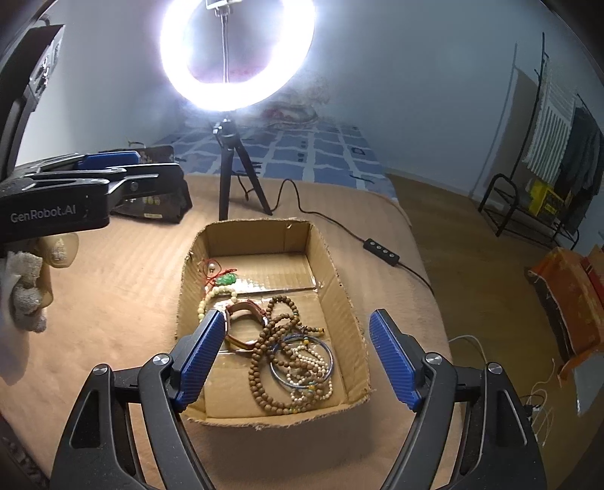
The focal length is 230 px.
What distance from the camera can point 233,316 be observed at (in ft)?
0.910

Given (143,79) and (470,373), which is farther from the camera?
(143,79)

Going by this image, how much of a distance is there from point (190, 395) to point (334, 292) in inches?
8.67

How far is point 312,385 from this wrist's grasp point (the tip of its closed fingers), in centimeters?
13.1

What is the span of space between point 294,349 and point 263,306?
7.2cm

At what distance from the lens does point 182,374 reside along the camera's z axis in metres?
0.069

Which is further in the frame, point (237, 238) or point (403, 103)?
point (403, 103)

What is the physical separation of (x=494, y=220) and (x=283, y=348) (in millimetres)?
1844

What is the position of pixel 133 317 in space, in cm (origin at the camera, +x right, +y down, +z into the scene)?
(-22.5, 9.2, 25.1)

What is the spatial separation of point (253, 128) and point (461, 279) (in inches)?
47.14

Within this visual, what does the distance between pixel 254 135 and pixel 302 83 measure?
1.085ft

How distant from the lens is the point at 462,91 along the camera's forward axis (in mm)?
1028

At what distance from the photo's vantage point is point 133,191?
97 mm

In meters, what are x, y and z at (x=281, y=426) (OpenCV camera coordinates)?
(-0.013, 0.136, 0.142)

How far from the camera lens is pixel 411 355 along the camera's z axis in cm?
7.8

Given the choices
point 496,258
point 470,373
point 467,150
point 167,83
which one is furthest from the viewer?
point 467,150

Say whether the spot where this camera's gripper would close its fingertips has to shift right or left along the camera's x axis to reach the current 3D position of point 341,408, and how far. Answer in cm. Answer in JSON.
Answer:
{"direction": "right", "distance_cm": 3.7}

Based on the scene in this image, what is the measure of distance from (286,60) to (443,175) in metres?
1.789

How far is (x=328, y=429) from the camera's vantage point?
0.620 feet

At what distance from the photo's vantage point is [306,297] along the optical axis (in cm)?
31.1

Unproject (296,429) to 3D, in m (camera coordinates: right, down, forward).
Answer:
(-0.001, 0.184, 0.187)

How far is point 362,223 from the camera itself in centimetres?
46.6

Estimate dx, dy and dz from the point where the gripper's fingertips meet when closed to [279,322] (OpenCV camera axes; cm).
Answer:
(-2.3, 5.3, 15.0)

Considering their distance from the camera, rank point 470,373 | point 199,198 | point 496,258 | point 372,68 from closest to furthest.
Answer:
point 470,373 < point 199,198 < point 496,258 < point 372,68

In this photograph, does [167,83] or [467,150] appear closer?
[167,83]

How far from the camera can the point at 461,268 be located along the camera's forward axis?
2.962 ft

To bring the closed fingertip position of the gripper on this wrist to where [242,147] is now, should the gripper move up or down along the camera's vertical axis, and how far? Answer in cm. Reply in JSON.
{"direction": "up", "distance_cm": 21.1}
